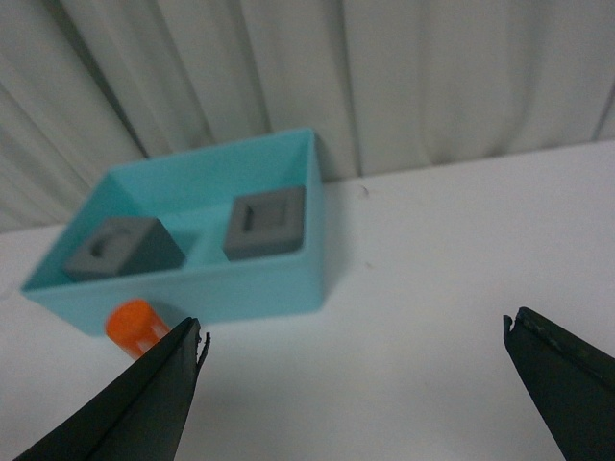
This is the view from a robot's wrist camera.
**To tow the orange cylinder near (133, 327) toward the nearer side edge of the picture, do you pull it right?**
no

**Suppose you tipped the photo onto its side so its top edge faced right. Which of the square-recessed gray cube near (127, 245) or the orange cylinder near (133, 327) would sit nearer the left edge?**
the orange cylinder

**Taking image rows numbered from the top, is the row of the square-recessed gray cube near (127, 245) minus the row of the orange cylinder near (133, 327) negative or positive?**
negative

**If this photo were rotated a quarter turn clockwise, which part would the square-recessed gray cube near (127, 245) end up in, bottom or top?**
top

